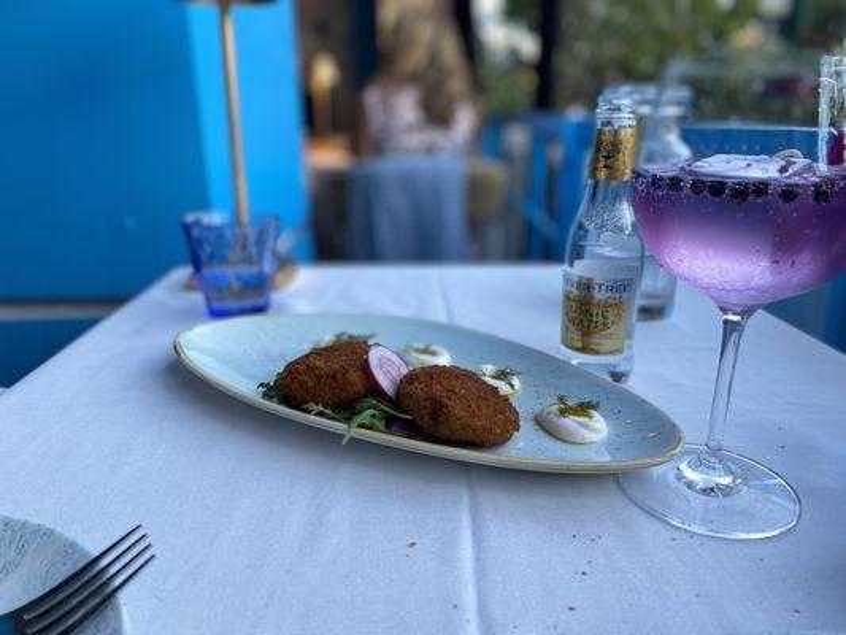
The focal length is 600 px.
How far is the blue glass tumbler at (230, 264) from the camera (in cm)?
84.6
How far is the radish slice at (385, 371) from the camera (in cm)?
51.8
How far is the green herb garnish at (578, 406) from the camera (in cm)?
50.2
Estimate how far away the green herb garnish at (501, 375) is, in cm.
57.1
